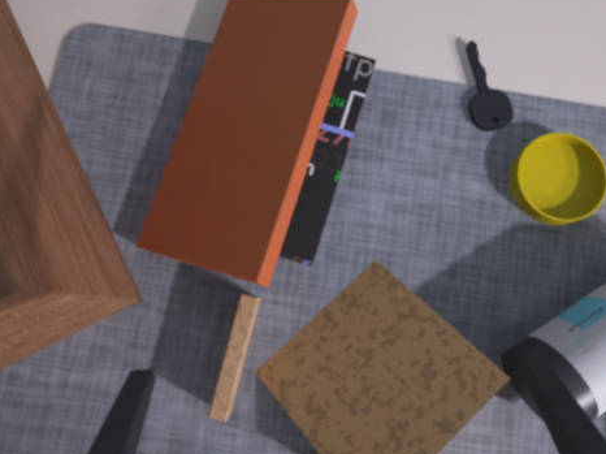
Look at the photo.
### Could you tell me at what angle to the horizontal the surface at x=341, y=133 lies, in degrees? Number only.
0

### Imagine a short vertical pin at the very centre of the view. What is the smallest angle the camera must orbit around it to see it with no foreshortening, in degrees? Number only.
80

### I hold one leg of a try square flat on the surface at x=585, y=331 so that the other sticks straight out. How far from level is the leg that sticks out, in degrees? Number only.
45

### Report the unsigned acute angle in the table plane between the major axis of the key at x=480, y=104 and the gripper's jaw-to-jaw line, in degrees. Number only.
78

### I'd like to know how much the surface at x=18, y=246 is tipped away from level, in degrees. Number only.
90

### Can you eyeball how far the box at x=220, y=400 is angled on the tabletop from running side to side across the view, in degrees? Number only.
76

